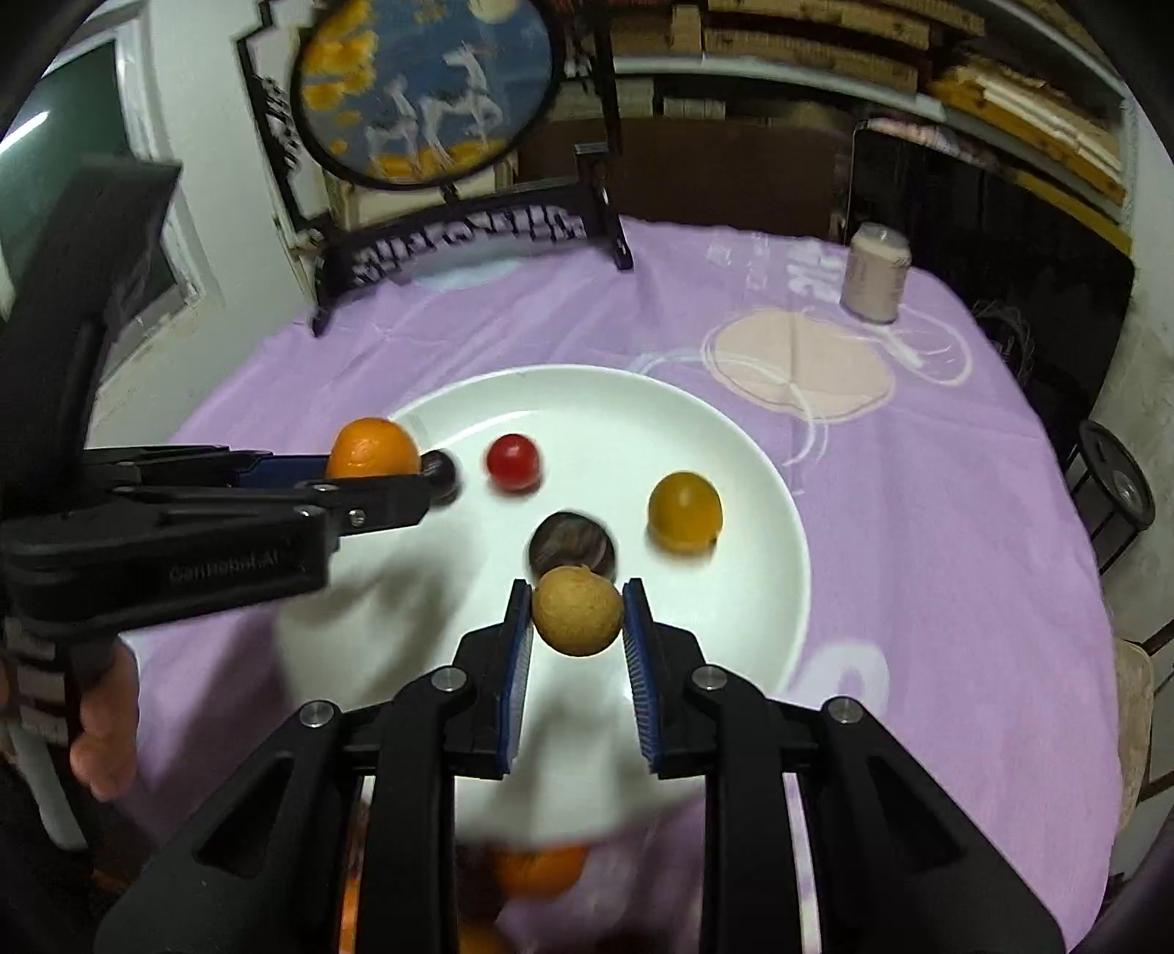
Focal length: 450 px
### Planning a pinch grasp on the red tomato at [511, 461]: how wide is it? Answer in a sentence.
I'd estimate 29 millimetres.

### Estimate the camera's range to the small tan fruit at [577, 607]. Tell me briefly.
Maybe 107 millimetres.

### Tell me how far it is between the can at [878, 256] and the dark round fruit at [569, 538]. Answer in a sentence.
I'd say 389 millimetres.

### Planning a pinch grasp on the small tan fruit at [577, 607]: how wide is it? Tell me briefly.
Probably around 23 millimetres.

### Now determine: the red tomato at [511, 461] or the can, which is farther from the camera? Answer in a sentence.
The can is the farther one.

